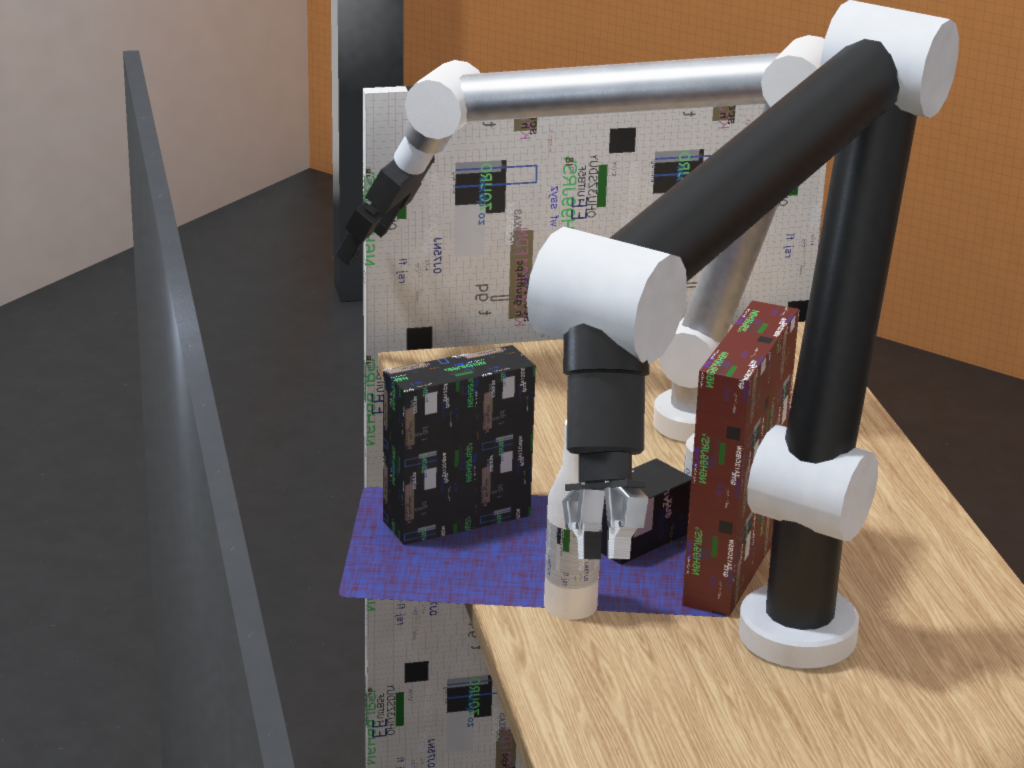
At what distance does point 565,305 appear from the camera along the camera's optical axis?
1915mm

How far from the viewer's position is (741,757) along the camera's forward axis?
2237 millimetres

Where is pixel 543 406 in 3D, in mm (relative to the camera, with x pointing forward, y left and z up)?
(2911, -41, -30)

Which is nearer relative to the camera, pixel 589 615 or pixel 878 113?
pixel 878 113

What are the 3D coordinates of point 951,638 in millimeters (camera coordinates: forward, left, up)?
(2442, -485, -281)

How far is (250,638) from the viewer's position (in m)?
1.613

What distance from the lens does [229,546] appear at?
172.6 cm

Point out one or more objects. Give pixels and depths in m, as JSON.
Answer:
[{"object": "box", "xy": [457, 443], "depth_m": 2.560}]

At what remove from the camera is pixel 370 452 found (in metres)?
3.160

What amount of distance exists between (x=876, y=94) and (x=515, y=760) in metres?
1.623

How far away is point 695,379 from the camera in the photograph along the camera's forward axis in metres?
2.791

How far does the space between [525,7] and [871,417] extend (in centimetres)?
266.5

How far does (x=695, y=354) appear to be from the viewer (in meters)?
2.777

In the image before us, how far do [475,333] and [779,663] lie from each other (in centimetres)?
88.7

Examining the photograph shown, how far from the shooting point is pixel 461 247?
9.993ft

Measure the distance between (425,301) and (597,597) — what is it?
2.392 feet

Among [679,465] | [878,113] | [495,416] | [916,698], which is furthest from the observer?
[679,465]

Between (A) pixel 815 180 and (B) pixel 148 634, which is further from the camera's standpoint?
(B) pixel 148 634
